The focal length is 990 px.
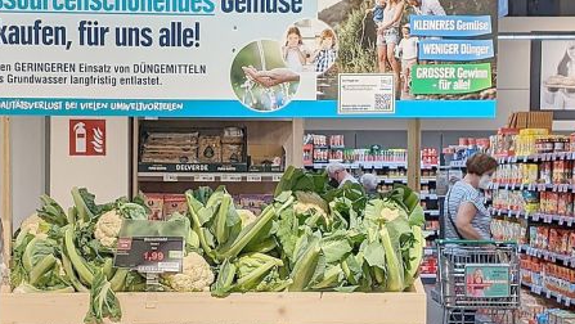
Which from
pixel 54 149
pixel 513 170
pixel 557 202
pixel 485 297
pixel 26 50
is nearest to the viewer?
pixel 26 50

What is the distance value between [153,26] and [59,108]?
0.37 m

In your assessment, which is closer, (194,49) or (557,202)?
(194,49)

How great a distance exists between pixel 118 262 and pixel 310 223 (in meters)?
0.67

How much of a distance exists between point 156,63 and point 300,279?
2.52 feet

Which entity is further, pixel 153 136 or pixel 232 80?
pixel 153 136

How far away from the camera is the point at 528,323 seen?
10.3 m

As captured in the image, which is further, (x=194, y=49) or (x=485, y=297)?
(x=485, y=297)

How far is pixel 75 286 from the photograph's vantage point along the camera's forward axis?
2.68 meters

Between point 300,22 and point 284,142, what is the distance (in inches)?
127

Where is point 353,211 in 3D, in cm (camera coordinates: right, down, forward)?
(21, 16, 315)

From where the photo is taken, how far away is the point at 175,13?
9.54ft

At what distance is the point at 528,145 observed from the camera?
11.0 meters

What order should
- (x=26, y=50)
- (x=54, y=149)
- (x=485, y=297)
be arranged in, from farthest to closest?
(x=485, y=297)
(x=54, y=149)
(x=26, y=50)

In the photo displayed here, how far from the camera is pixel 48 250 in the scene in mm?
2736

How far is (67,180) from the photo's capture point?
5.85m

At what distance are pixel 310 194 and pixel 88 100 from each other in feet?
2.75

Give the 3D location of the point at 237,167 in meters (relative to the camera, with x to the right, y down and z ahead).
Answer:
(-0.31, 0.04, 6.05)

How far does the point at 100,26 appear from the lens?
2884mm

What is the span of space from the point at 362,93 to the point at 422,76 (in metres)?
0.19

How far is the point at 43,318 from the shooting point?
2607 millimetres

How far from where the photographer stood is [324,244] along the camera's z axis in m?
2.81

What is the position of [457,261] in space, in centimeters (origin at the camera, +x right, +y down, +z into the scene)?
(142, 84, 828)
